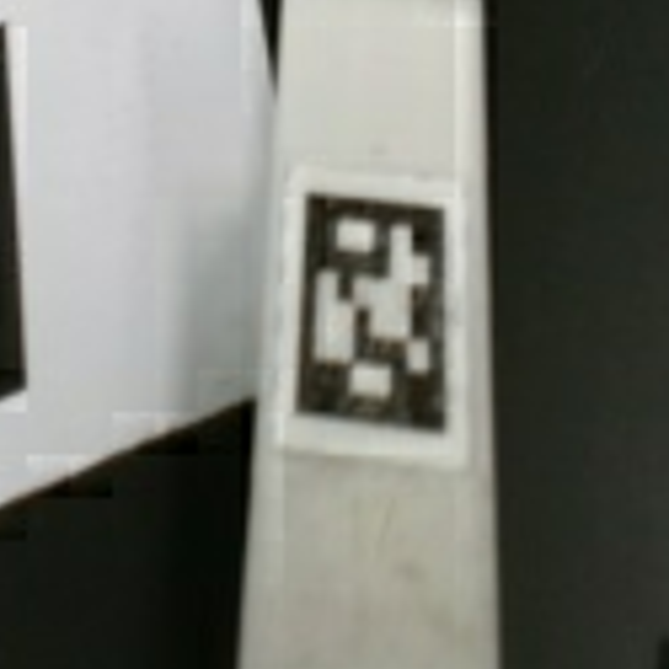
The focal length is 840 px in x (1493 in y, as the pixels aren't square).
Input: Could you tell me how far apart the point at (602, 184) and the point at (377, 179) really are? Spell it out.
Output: Six centimetres
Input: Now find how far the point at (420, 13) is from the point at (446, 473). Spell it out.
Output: Four centimetres
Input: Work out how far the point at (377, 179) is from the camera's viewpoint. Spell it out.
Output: Twelve centimetres
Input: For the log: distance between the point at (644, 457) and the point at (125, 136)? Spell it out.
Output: Ten centimetres
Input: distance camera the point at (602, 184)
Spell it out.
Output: Sixteen centimetres
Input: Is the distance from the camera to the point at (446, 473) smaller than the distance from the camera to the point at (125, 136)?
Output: Yes
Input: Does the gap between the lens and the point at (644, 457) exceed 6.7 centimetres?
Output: Yes
